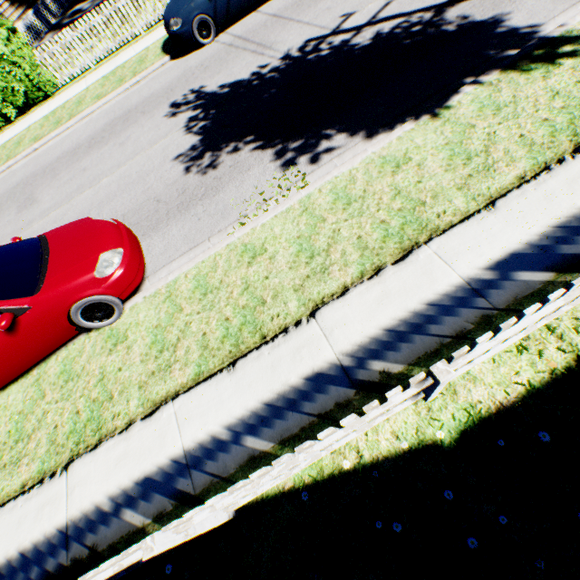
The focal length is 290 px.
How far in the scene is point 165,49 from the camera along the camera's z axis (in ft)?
33.2

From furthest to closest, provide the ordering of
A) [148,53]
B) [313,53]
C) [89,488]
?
[148,53]
[313,53]
[89,488]

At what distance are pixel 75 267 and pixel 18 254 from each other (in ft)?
4.04

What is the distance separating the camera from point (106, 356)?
4.69m

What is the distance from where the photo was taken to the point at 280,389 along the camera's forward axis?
141 inches

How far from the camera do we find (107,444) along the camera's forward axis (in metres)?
3.98

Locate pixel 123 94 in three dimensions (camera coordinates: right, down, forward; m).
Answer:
(-5.61, -6.59, 9.78)

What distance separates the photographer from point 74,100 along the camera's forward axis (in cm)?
1073

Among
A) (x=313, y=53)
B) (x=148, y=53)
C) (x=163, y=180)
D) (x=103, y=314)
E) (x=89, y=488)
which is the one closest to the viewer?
(x=89, y=488)

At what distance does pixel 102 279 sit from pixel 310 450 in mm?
3978

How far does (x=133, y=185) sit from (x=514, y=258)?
7.61 meters

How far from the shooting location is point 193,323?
4.44 meters

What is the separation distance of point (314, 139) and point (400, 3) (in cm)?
455

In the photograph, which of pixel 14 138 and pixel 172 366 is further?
pixel 14 138

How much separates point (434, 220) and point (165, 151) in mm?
6508

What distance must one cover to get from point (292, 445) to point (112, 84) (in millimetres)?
12947

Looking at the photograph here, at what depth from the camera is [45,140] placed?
9.92 m

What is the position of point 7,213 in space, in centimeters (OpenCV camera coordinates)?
(-823, -223, 845)

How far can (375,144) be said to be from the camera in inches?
193

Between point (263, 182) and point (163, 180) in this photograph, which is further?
point (163, 180)

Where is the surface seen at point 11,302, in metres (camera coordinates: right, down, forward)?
(-3.93, 0.17, 4.09)

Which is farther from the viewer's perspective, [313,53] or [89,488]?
[313,53]

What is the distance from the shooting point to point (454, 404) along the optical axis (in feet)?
9.95
